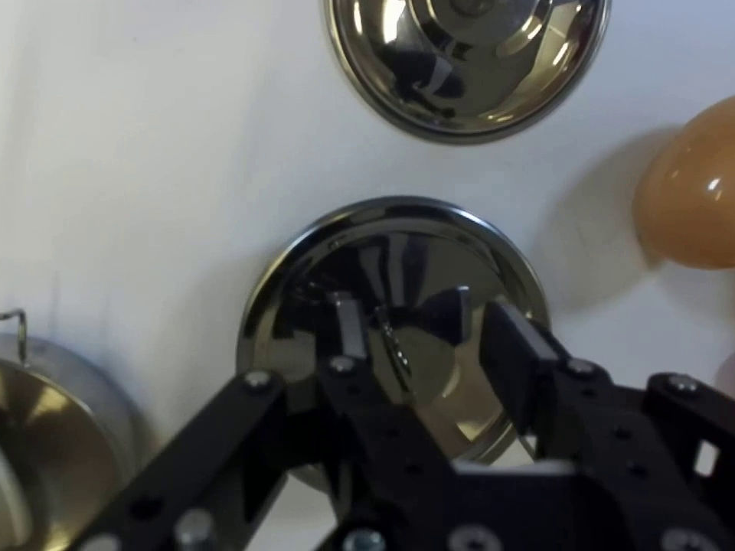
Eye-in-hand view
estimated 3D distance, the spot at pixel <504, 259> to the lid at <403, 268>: 0.032 metres.
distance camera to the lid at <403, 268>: 0.176 metres.
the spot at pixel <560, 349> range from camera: 0.142 metres.
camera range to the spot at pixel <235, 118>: 0.179 metres.
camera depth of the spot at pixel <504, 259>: 0.179 metres.
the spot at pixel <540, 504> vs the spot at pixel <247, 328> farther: The spot at pixel <247, 328>.
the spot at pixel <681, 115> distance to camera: 0.205 metres.
